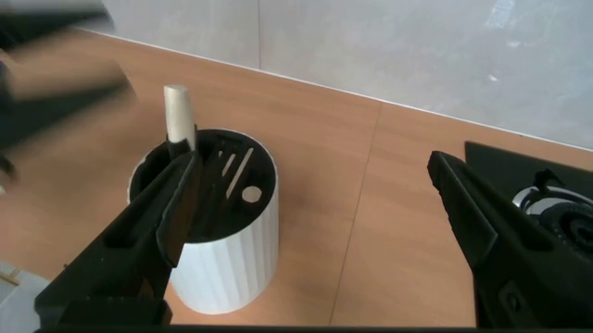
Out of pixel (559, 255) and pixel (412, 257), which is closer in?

pixel (559, 255)

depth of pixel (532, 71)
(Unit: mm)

571

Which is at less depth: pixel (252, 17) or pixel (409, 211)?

pixel (409, 211)

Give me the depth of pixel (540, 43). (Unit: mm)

533

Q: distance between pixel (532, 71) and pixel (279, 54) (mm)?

526

